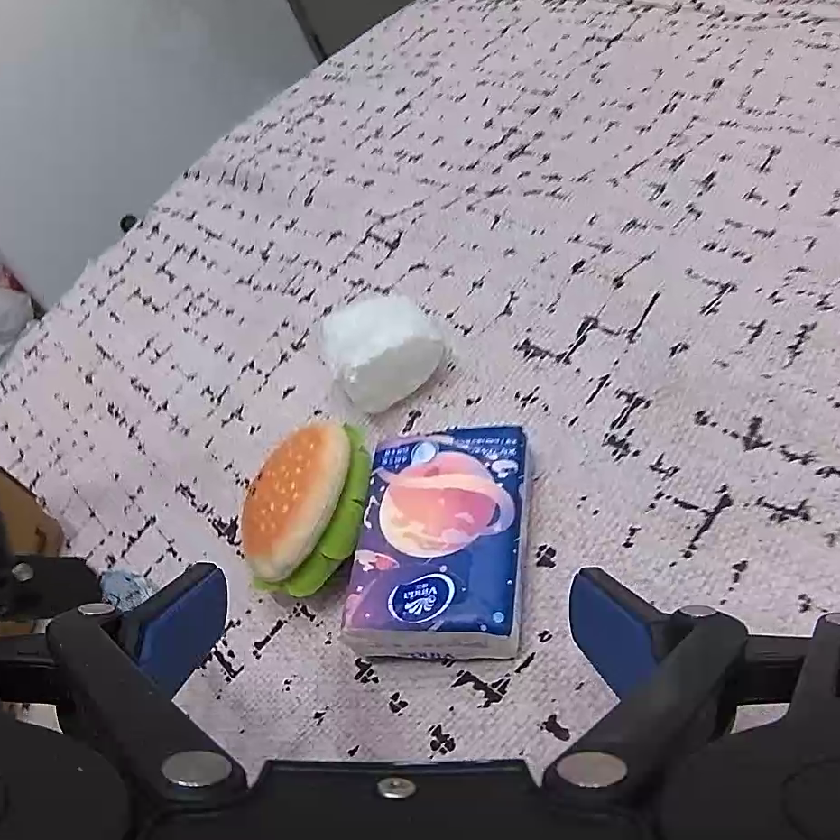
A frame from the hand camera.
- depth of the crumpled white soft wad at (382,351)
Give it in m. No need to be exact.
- about 0.25 meters
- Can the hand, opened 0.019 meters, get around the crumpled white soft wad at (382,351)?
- no
